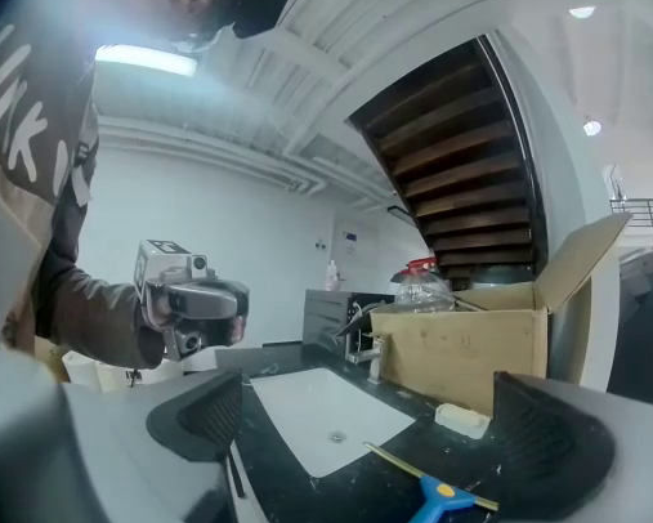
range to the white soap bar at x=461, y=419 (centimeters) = 28.3
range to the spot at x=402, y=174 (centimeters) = 192.0
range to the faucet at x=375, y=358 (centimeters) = 55.7
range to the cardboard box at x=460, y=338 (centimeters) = 38.4
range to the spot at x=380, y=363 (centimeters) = 56.7
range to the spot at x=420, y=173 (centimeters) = 182.1
